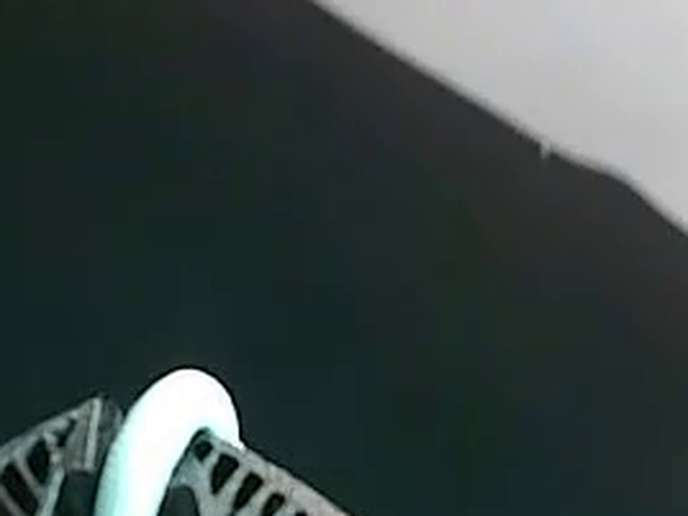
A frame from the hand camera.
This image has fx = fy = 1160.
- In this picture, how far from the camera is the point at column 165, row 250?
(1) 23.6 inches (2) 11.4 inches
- 1
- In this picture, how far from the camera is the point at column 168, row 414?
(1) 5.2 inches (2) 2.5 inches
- 1
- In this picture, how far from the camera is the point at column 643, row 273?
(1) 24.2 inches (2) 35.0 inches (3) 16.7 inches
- 1
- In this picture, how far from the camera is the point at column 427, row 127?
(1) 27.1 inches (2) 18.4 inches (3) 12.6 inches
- 1
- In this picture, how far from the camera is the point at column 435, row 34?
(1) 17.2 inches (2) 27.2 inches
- 2
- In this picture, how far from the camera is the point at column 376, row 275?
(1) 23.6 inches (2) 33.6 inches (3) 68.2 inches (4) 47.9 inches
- 1
